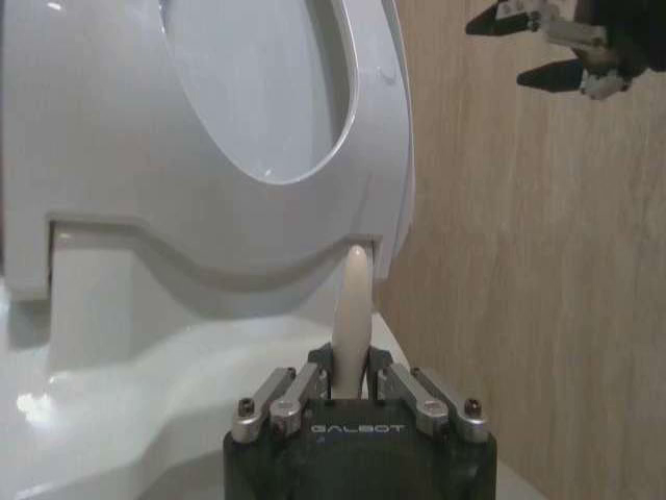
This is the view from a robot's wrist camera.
- distance camera to the point at (200, 64): 32.7 centimetres.
- sensor-to-point at (554, 290) distance: 57.9 centimetres.
- far object the toilet brush at pixel (352, 322) vs the point at (631, 448): The point at (631, 448).
- camera range to the point at (469, 82): 72.1 centimetres.
- distance from camera to the point at (36, 115): 21.6 centimetres.
- sensor-to-point at (577, 232) distance: 55.4 centimetres.
- Euclidean the point at (577, 232)–the toilet brush at pixel (352, 322): 53.9 centimetres.
